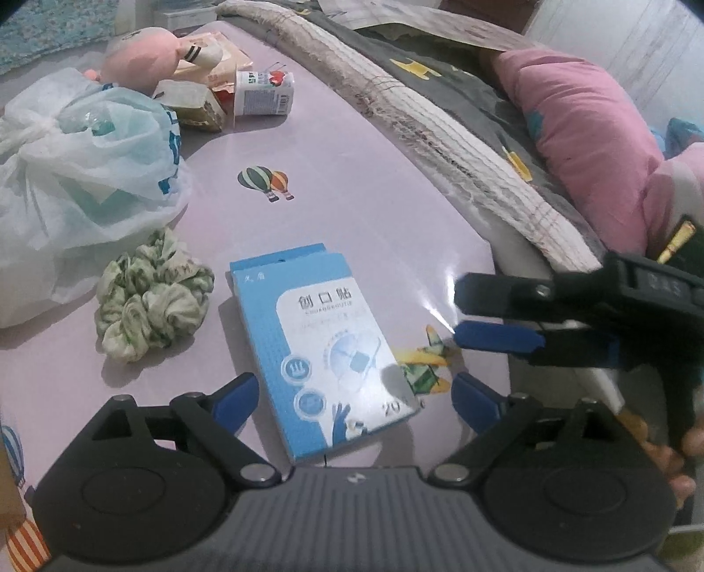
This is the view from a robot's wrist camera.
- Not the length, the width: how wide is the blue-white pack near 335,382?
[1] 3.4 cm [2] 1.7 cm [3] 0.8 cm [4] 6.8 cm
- [4]
